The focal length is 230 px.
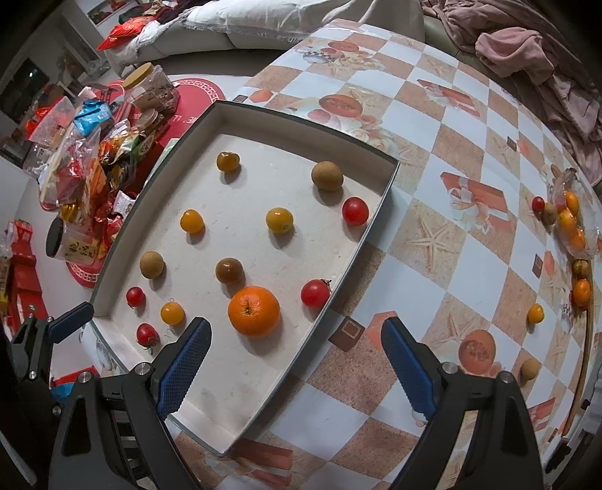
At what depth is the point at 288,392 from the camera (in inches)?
6.76

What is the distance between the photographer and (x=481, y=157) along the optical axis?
190 millimetres

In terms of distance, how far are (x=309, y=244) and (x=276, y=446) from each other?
0.189 meters

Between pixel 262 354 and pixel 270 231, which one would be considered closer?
pixel 262 354

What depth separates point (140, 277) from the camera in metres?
0.208

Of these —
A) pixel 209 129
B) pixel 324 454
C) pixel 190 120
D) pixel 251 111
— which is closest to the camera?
pixel 324 454

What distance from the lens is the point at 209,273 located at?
19.7 cm

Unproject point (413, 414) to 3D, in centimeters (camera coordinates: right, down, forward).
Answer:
(10.5, 13.9, 15.2)

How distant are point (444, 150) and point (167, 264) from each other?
1.040 ft

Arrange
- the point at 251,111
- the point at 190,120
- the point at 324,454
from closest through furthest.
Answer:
the point at 324,454 → the point at 251,111 → the point at 190,120

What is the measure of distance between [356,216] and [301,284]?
6.9 cm

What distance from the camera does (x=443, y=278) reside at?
6.83 inches

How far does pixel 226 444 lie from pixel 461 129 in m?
0.426

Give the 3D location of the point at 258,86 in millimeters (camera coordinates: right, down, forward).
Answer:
(-51, -234, 251)

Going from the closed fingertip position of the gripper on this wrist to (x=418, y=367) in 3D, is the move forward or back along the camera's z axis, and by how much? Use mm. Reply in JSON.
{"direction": "back", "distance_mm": 61}

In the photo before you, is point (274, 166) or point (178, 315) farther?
point (274, 166)

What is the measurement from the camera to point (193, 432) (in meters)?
0.142

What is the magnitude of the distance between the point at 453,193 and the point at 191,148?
11.22 inches

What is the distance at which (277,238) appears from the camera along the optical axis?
197 mm

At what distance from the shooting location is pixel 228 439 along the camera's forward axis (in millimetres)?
158

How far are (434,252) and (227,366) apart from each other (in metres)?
0.207

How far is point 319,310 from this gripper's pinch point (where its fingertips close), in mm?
55

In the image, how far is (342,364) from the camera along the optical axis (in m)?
0.172

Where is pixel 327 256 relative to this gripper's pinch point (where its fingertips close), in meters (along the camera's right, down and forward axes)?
(0.025, -0.037, 0.060)

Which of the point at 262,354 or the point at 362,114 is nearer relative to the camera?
the point at 262,354

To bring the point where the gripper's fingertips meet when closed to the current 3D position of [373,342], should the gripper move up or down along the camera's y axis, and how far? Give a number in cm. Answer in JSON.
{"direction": "down", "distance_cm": 3.3}

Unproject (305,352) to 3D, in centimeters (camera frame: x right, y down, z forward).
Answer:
(0.8, 7.8, 17.8)
